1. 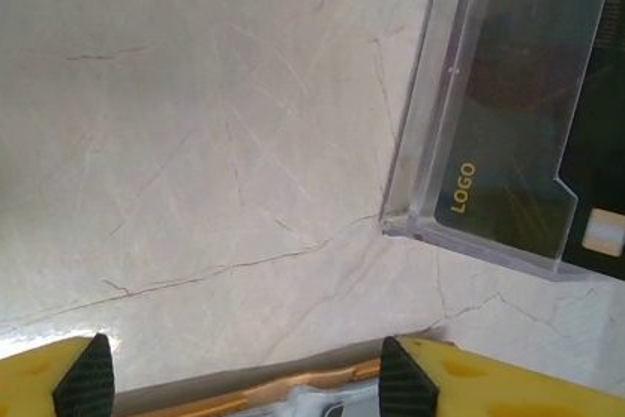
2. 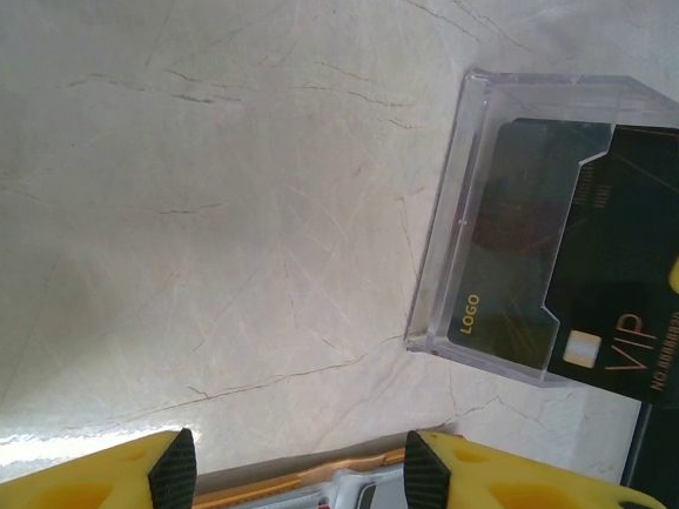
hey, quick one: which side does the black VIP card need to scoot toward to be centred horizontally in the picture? left
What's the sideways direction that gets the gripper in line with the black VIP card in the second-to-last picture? right
